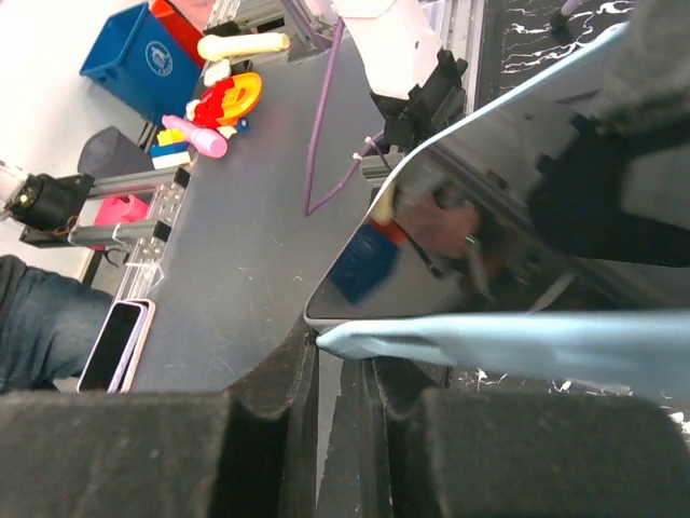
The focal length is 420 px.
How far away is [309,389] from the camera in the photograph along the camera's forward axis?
0.084 metres

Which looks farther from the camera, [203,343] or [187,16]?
[187,16]

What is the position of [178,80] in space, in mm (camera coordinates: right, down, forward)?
(-878, -960, 2203)

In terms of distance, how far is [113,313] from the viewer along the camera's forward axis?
0.679 meters

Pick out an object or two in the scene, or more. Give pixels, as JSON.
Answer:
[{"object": "blue case", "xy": [518, 343]}, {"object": "glossy phone", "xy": [474, 248]}]

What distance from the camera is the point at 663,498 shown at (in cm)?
3.0

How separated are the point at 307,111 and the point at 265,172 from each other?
12.2cm

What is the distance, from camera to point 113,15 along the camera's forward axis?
2.132m

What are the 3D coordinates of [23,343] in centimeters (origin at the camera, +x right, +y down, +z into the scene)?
(-64.0, 15.9, 82.8)

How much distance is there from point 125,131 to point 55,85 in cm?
38.4

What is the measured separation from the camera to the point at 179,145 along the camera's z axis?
773mm

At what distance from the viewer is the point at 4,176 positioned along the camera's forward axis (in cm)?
79.2

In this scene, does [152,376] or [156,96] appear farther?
[156,96]

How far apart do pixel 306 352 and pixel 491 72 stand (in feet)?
1.854

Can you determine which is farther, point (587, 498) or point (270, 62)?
point (270, 62)

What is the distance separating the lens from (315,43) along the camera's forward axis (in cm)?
74.7

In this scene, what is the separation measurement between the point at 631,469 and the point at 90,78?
2.642 m

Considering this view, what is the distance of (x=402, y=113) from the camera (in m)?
0.421
